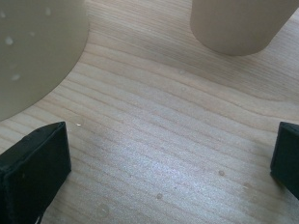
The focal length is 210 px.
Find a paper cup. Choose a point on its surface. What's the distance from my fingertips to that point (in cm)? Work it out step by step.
Where the fingertips would meet: at (168, 132), depth ≈ 11.2 cm
Paper cup: at (239, 24), depth ≈ 10.5 cm
Forward = object depth - fingertip depth = 10.5 - 11.2 = -0.7 cm
Right of the fingertips ≈ 3.6 cm
Down from the fingertips ≈ -5.5 cm
Distance = √(forward² + right² + down²) = √((-0.7)² + 3.6² + (-5.5)²) = 6.6 cm
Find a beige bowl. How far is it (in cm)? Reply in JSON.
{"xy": [6, 58], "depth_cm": 8.3}
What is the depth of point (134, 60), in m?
0.125
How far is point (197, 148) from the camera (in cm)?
10.1
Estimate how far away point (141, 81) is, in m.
0.118
